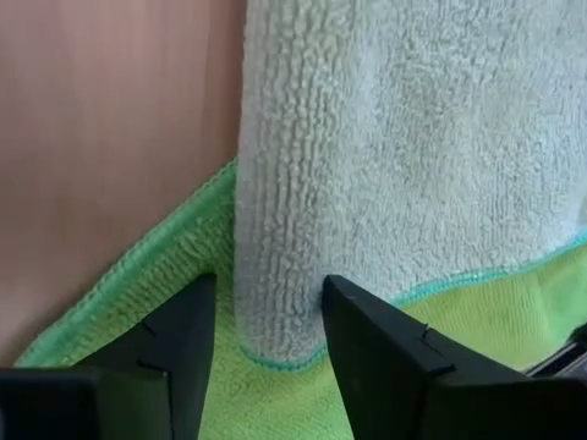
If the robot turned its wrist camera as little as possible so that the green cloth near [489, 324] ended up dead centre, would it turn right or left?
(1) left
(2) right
(2) right
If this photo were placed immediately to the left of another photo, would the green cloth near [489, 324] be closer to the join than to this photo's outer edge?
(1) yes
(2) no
(1) yes
